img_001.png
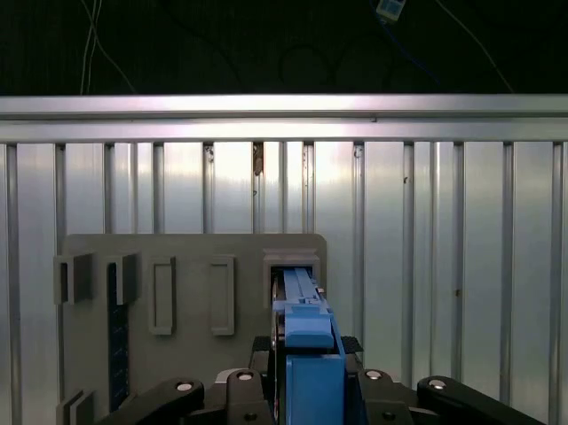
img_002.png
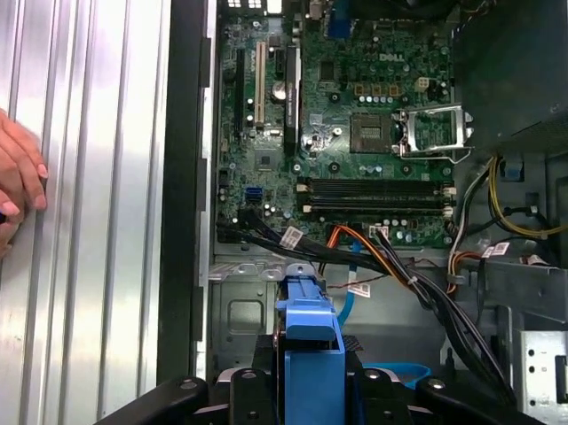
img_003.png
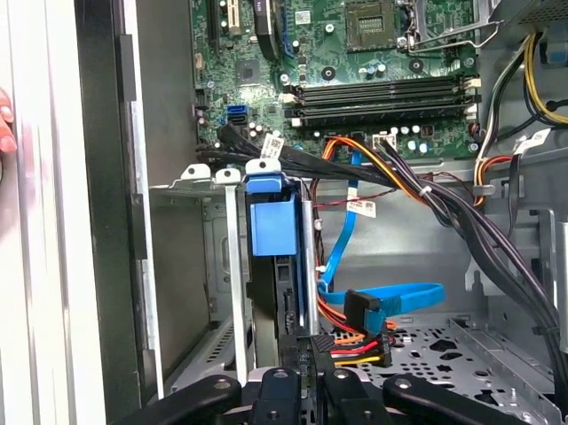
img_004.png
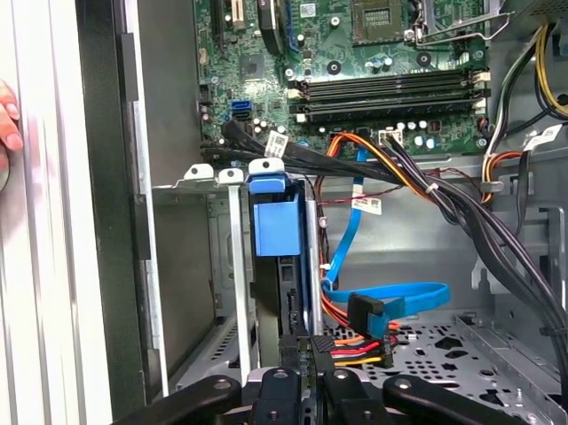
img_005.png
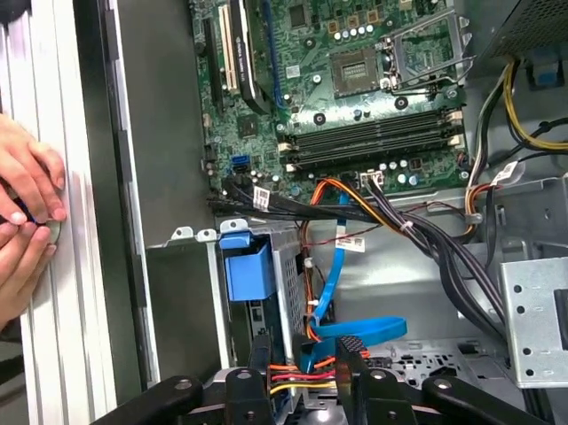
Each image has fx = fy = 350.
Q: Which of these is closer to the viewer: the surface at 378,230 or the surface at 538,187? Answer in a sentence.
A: The surface at 538,187 is the nearer one.
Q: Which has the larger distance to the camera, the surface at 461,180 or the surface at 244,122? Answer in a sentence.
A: The more distant is the surface at 244,122.
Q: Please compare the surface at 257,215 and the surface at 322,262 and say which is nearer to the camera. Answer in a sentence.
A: The surface at 257,215 is closest.
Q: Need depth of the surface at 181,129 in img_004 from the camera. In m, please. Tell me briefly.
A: 0.266 meters from the camera.
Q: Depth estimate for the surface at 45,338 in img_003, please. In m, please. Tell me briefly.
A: 0.363 meters or so.
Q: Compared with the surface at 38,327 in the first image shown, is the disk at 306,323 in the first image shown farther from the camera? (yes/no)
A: no
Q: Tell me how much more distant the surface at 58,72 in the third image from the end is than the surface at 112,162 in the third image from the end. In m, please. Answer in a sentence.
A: It's 0.190 meters deeper.
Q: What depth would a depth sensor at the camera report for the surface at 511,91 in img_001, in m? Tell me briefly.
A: 1.099 meters, roughly.
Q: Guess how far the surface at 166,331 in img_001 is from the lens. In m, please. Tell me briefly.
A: About 0.265 meters.
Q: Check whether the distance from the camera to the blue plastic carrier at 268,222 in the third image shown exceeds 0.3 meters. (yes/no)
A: no
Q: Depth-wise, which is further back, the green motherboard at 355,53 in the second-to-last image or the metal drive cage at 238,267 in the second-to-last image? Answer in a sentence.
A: My answer is the green motherboard.
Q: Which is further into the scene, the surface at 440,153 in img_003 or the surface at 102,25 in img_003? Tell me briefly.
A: The surface at 440,153 in img_003, by depth.
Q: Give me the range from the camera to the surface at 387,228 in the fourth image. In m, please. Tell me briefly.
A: Depth: 0.326 meters.
